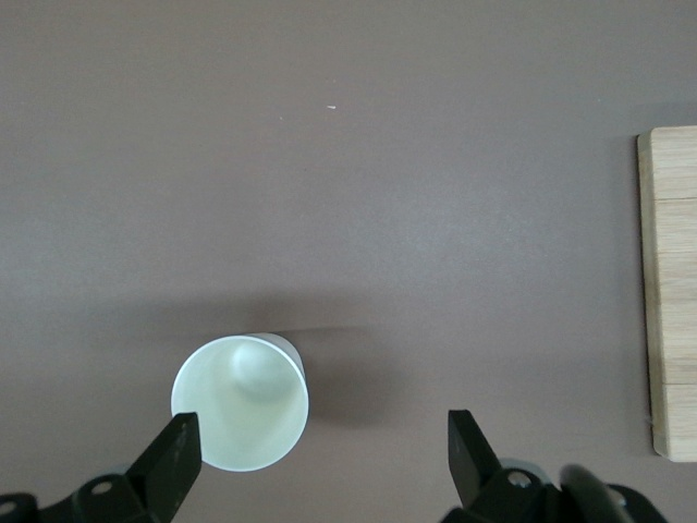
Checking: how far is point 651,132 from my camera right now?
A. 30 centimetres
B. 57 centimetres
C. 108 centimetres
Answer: A
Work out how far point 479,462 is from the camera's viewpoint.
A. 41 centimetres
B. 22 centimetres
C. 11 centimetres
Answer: C
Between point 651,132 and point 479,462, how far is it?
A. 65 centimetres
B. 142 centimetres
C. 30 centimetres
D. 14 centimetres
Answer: C
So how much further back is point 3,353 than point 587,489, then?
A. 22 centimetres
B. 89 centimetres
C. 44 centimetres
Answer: A
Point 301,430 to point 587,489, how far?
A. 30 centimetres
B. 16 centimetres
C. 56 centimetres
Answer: B
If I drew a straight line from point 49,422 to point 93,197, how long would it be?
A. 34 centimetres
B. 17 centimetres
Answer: B
